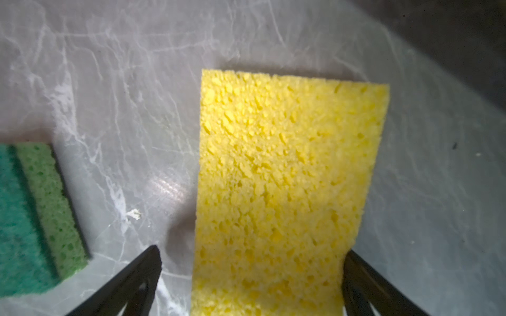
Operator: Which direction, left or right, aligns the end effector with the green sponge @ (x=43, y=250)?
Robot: Left
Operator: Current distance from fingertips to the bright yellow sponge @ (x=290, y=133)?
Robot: 6.5 cm
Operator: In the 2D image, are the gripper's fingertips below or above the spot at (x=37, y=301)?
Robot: Above
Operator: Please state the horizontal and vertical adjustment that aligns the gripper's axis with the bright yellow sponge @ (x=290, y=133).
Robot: Right: 1.8 cm, up: 6.1 cm
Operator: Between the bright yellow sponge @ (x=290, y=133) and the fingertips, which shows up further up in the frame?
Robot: The bright yellow sponge @ (x=290, y=133)
